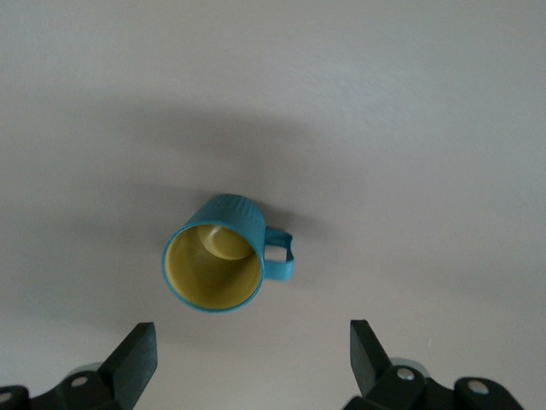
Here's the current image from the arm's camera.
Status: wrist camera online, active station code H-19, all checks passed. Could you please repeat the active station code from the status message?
The active station code is H-19.
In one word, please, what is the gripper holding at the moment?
Nothing
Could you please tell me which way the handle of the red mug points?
The mug is blue; its handle points right.
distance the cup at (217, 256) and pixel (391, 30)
About 27.7 cm
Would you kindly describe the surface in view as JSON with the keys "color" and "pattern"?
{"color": "light grey", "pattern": "plain"}
